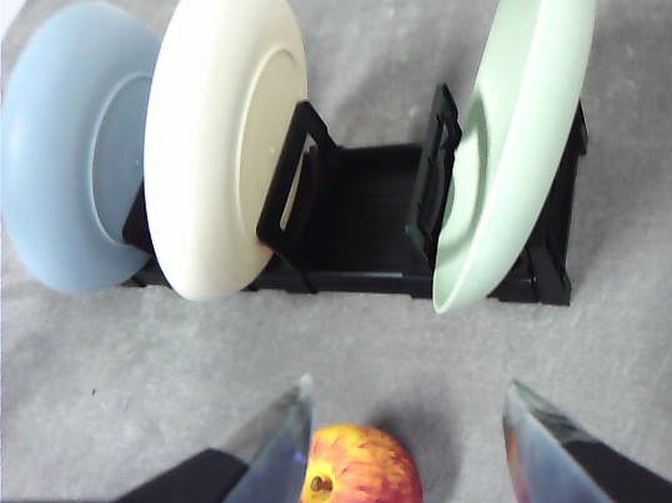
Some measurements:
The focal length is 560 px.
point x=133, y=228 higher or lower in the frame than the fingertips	higher
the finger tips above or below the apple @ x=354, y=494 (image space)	above
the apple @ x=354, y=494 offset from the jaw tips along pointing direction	3.9 inches
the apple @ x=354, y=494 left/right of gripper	left
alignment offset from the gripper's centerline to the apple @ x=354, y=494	1.0 inches to the left / 4.6 inches down
